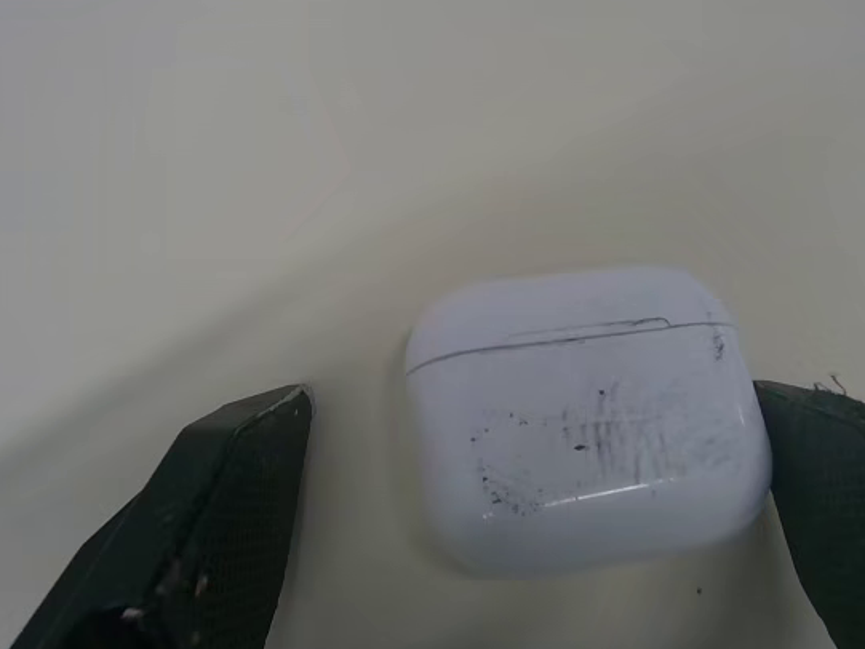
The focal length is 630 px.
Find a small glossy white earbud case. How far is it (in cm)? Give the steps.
Location: (587, 413)
Endpoints: (422, 443), (753, 390)
Size in pixels = sqrt((753 - 422)^2 + (443 - 390)^2) = 335 px
True size ≈ 4.6 cm
Depth = focal length * true size / size in pixels = 630 * 4.6 / 335 = 8.7 cm
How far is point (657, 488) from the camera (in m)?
0.079
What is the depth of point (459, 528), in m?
0.078
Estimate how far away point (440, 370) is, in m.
0.085
